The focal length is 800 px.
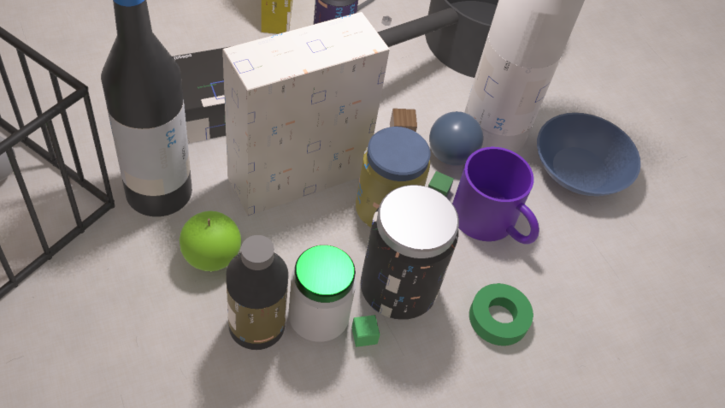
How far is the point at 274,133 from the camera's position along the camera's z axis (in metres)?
0.83

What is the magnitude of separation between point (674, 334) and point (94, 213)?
66.2cm

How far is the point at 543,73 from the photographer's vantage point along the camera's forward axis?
91.3 centimetres

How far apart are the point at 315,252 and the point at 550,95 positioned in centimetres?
47.8

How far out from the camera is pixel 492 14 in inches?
46.70

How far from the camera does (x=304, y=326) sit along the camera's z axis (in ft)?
2.68

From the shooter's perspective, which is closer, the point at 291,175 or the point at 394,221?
the point at 394,221

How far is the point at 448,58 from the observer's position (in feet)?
3.62

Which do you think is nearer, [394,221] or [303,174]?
[394,221]

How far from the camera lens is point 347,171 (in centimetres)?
95.6

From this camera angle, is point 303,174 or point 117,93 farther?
point 303,174

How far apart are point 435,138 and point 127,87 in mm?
378

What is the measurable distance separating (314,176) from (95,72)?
336 millimetres

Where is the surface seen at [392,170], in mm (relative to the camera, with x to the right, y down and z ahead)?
(32, -35, 848)

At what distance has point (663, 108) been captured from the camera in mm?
1113

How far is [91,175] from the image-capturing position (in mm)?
937

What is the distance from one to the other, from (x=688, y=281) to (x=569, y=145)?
0.23m

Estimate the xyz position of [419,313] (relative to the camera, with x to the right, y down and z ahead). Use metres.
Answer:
(0.061, 0.118, 0.861)

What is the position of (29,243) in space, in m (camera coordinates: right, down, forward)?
(-0.363, 0.043, 0.874)

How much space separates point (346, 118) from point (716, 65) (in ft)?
2.06

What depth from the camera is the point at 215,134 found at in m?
0.99
